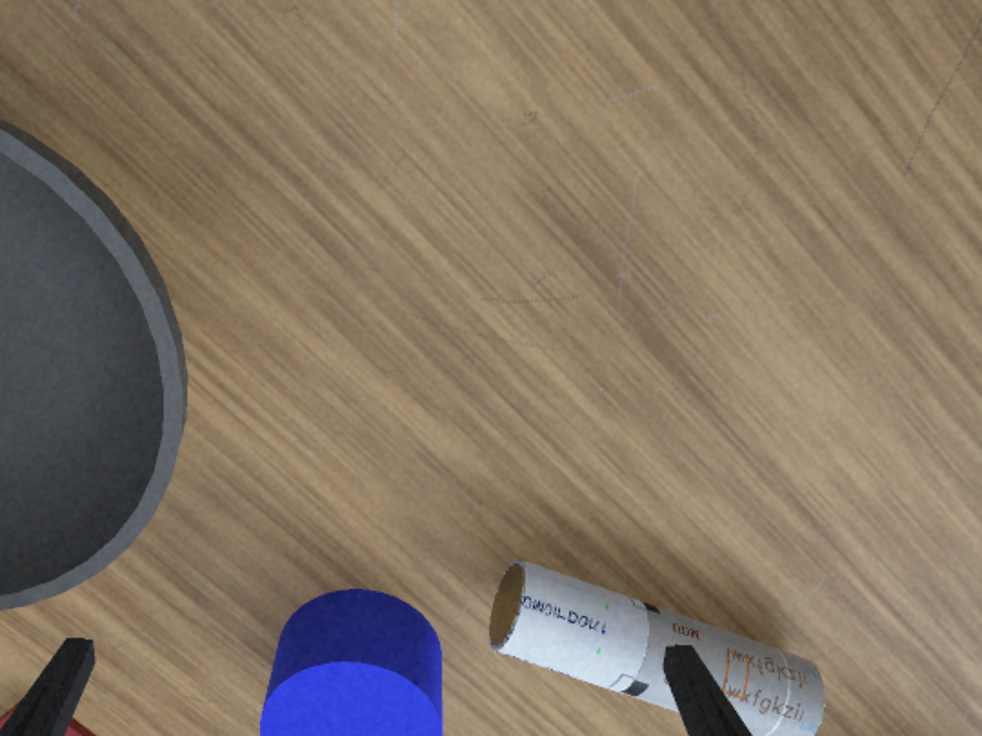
Give me the range from the camera to the battery @ (635, 649). Tell me briefly.
=> Roughly 17.4 cm.
Suppose you drive the end effector forward by 3.9 cm. Would you still come up short of the surface at (595, 315)? True or false?
=> false
Estimate the vertical offset, in the tool frame, from the end-effector axis to the cylinder @ (355, 684). Tell me briefly.
=> Should be 1.2 cm down.
so is the battery @ (635, 649) left of the tool tip or what
True or false?
=> false
